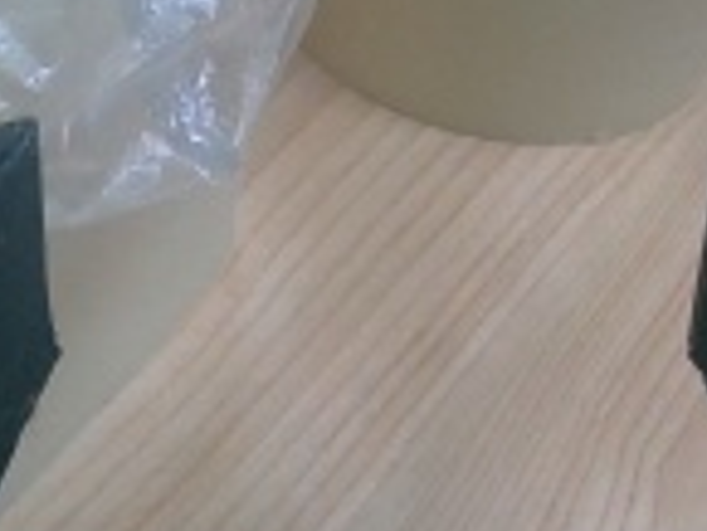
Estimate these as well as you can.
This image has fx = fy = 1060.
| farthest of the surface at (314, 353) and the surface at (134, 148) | the surface at (314, 353) |
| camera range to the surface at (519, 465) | 212 millimetres |
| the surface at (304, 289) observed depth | 229 millimetres |
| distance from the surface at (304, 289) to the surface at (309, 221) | 19 millimetres |
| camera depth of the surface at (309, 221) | 241 millimetres |
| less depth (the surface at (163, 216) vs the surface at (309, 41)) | the surface at (163, 216) |
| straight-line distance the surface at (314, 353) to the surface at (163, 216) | 48 millimetres |
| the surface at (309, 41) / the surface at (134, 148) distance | 163 millimetres |
